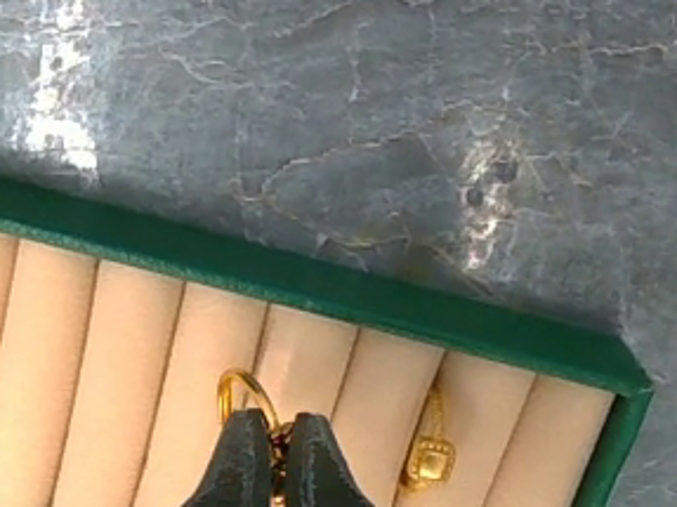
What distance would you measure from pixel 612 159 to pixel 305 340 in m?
0.066

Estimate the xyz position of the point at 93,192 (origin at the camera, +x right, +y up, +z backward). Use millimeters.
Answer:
(-48, 12, -179)

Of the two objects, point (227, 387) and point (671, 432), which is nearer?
point (227, 387)

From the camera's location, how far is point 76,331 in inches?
6.59

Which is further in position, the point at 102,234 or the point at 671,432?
the point at 671,432

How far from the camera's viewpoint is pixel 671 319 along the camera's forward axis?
18.2 centimetres

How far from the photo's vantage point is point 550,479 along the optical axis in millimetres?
170

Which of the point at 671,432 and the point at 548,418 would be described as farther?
the point at 671,432

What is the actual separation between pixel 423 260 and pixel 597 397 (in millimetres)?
41

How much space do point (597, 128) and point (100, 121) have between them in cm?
9.3

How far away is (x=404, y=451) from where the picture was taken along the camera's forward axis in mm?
171

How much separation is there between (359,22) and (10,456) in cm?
10.5

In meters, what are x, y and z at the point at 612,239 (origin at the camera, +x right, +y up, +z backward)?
(0.052, 0.002, -0.178)

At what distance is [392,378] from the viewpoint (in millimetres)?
167

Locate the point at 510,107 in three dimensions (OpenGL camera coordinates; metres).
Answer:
(0.031, 0.027, -0.172)

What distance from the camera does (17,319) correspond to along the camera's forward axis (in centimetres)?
16.7

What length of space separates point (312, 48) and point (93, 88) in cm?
4.2

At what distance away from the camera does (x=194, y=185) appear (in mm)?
178

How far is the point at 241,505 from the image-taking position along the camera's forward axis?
0.099 metres

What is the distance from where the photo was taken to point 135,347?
16.7 centimetres

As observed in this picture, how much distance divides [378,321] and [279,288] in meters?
0.018
